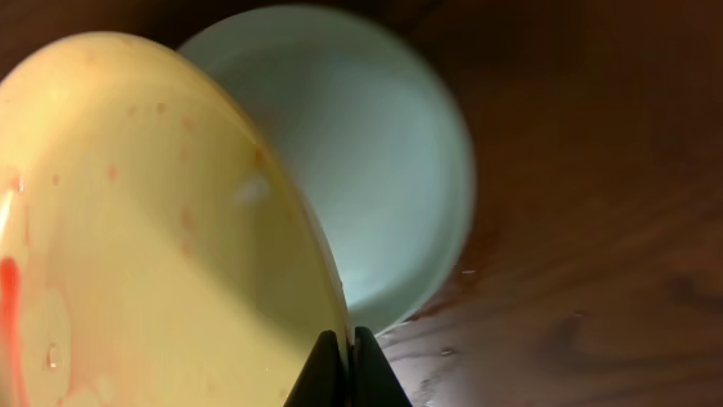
How would the gripper need to translate, in its own coordinates, for its tips to touch the plate at (x=347, y=103) (mm)? 6 mm right, 29 mm up, 162 mm forward
